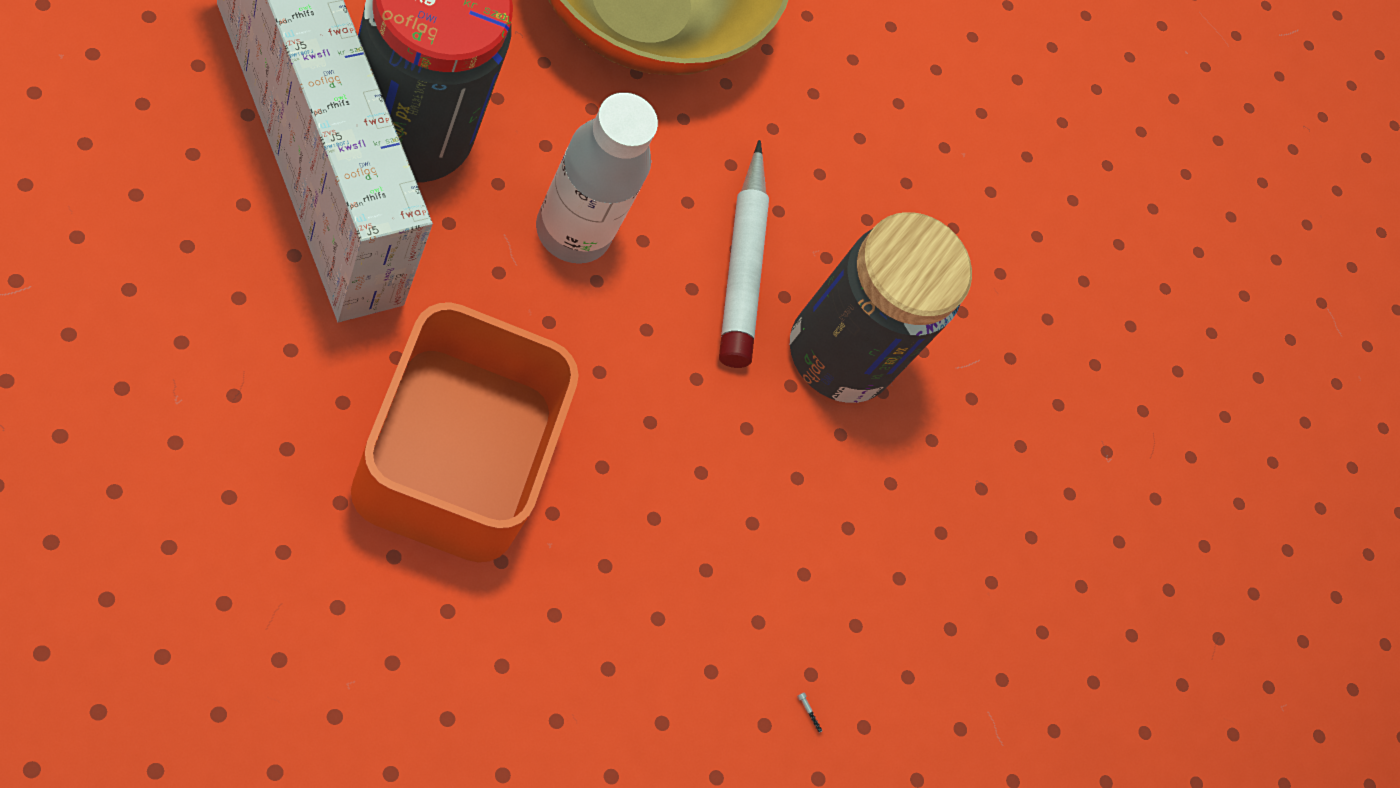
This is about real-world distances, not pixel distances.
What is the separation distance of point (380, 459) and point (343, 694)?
0.121 m

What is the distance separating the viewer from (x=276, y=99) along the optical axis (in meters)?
0.993

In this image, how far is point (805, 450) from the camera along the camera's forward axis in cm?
105.4

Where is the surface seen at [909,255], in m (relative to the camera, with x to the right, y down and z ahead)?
(0.106, -0.070, 0.979)

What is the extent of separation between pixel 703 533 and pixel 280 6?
0.342 meters

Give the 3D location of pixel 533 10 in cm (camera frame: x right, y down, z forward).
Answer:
(-9.5, -22.0, 111.2)

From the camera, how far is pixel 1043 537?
1.075 m

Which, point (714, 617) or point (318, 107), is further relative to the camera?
point (714, 617)

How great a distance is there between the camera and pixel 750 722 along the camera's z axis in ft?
3.232

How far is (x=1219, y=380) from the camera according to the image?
1150 millimetres

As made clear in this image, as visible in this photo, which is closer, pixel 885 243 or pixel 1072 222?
pixel 885 243

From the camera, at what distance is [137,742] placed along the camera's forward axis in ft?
2.940

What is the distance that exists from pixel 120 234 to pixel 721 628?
0.367 metres

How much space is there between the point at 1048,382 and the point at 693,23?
294 millimetres

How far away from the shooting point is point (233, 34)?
40.92 inches

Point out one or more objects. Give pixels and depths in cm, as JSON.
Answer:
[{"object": "bin", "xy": [465, 433], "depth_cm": 99.8}, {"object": "marker", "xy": [745, 267], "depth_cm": 106.6}]

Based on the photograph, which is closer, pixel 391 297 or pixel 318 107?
pixel 318 107

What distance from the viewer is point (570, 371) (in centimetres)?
97.0
